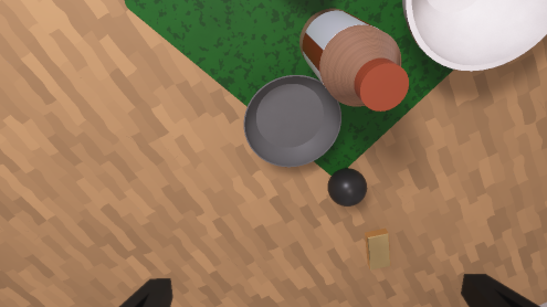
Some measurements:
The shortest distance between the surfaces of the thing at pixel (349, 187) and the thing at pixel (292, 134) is 29 millimeters.
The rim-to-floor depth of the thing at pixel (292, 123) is 17 millimeters.
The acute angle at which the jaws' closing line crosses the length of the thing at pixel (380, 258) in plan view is 80 degrees.
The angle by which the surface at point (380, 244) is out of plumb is 90 degrees.
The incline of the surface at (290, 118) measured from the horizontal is 0 degrees.
